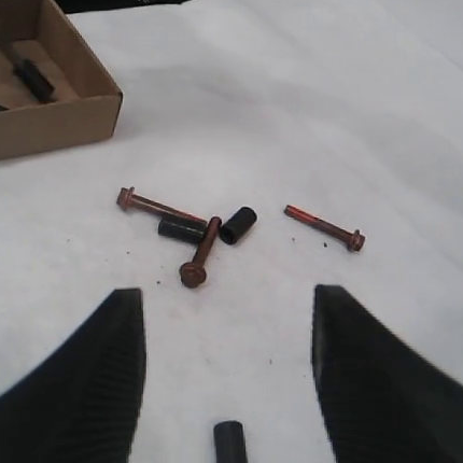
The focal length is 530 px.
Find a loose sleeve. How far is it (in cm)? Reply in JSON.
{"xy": [230, 444], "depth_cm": 30.3}
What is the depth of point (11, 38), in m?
0.51
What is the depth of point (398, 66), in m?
0.77
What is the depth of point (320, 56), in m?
0.71
